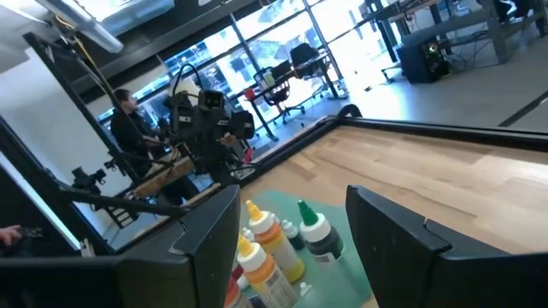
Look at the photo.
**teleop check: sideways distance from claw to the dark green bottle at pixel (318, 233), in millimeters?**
33 millimeters to the right

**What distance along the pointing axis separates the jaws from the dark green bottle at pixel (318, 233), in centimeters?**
~12.7 centimeters

